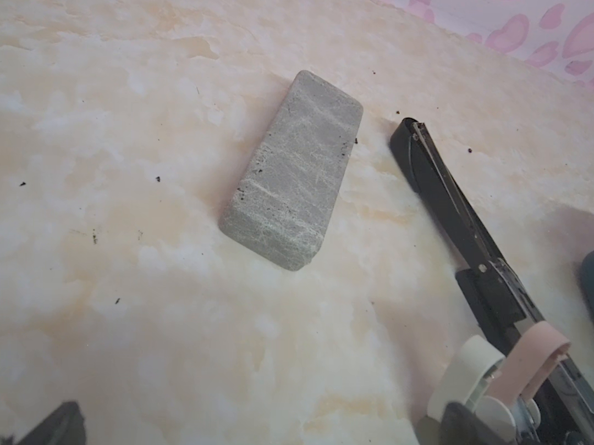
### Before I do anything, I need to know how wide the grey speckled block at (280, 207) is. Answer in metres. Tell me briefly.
Side to side, the width of the grey speckled block at (280, 207) is about 0.064m.

